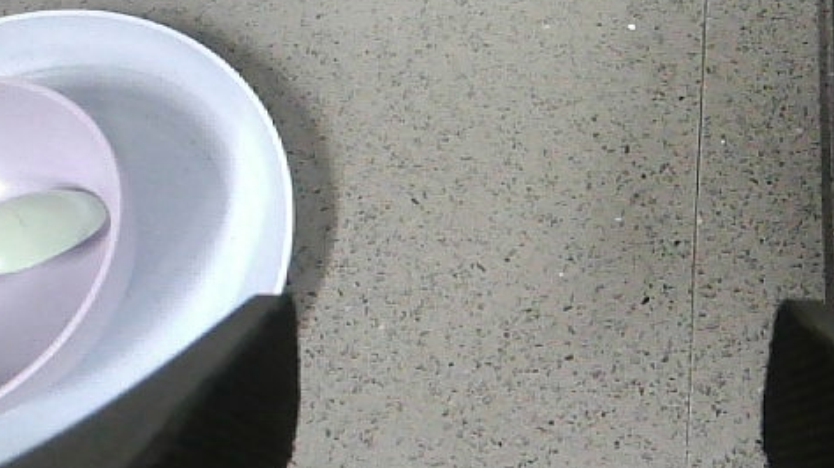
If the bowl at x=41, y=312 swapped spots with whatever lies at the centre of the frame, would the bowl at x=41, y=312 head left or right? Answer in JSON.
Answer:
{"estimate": "right"}
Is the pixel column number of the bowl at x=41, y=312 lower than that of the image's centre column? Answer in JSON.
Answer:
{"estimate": "yes"}
